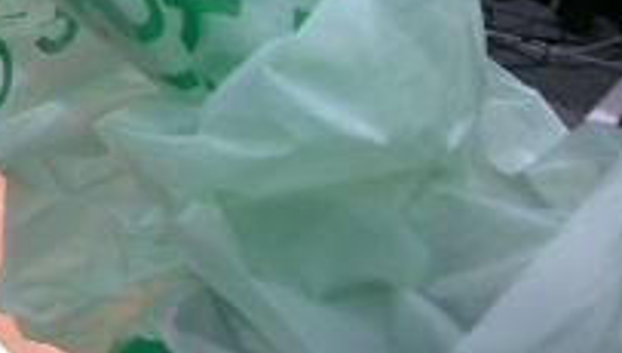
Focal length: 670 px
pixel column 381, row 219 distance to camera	73 mm
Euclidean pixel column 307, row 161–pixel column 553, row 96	1925 mm
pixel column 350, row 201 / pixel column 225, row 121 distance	16 mm
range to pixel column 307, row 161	69 mm
